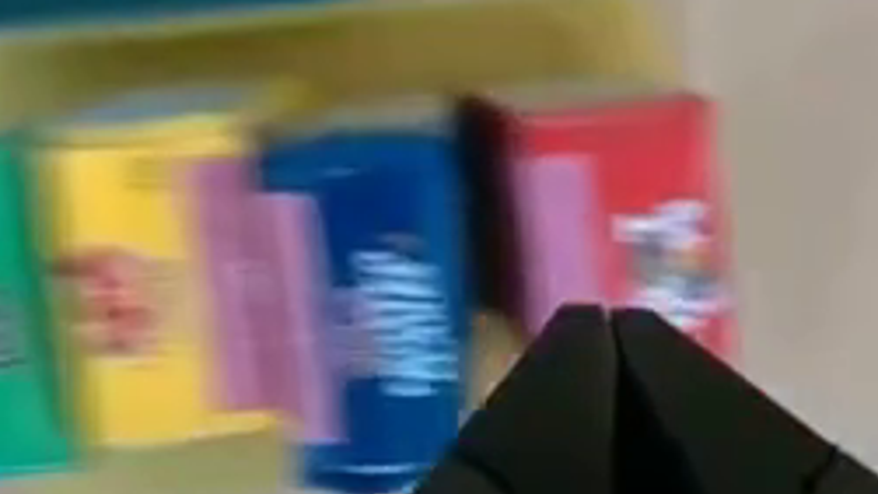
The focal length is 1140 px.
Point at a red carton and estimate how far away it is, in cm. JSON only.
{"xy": [603, 225], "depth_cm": 24.1}
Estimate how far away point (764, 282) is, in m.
0.38
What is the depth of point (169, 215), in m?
0.23
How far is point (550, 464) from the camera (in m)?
0.07
